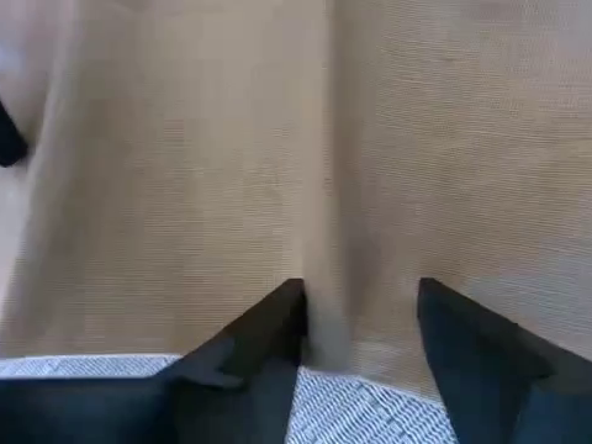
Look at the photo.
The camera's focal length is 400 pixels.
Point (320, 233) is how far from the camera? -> Approx. 4.5in
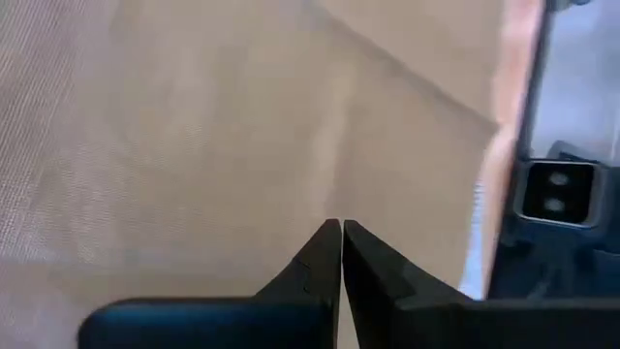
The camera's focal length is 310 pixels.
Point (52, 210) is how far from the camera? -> Approx. 3.4in
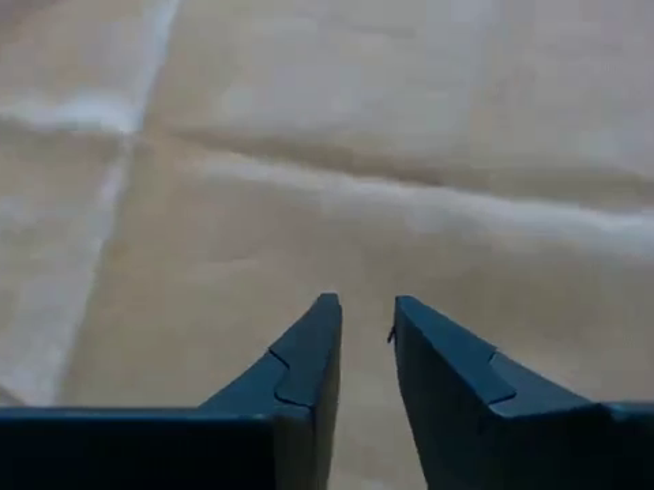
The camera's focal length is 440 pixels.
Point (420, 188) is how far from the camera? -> Approx. 6.0in
